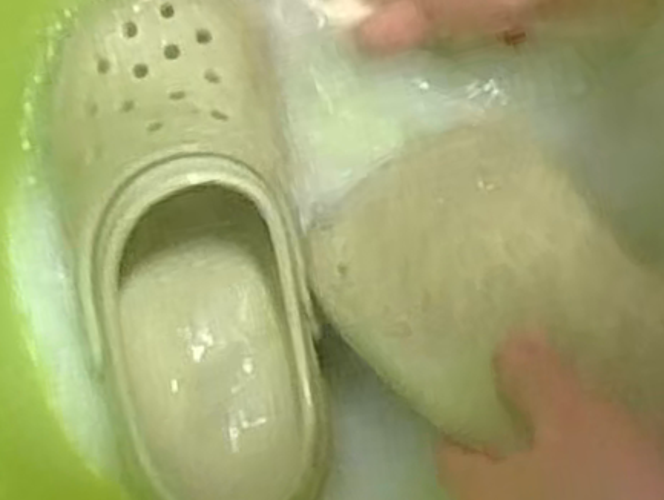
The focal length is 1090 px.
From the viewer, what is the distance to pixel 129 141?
465mm

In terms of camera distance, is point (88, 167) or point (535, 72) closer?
point (88, 167)

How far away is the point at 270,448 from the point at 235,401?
32mm

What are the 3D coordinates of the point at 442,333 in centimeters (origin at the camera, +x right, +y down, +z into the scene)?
(4.1, 3.1, 39.8)

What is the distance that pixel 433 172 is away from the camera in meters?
0.464

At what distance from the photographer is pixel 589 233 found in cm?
40.8

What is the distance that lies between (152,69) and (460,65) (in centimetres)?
14.9

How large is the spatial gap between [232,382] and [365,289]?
8.3 cm

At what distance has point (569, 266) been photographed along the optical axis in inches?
15.70

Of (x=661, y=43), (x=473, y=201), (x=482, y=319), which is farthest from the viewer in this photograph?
(x=661, y=43)

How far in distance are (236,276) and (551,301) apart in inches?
6.29

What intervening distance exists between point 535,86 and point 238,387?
202 mm

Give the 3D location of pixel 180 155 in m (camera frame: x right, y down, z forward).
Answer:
(-0.060, -0.037, 0.430)

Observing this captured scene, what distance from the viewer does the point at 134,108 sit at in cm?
47.4

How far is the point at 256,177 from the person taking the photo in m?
0.436

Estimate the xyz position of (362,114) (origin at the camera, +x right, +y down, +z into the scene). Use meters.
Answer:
(0.015, -0.067, 0.531)

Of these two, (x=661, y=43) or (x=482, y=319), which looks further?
(x=661, y=43)

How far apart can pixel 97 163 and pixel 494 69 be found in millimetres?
194

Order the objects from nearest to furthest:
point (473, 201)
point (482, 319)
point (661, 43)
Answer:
1. point (482, 319)
2. point (473, 201)
3. point (661, 43)

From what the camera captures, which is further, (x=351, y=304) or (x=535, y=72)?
(x=535, y=72)

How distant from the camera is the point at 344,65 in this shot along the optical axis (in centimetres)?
53.1

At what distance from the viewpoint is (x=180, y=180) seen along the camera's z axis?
1.390 feet

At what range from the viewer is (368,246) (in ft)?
1.463
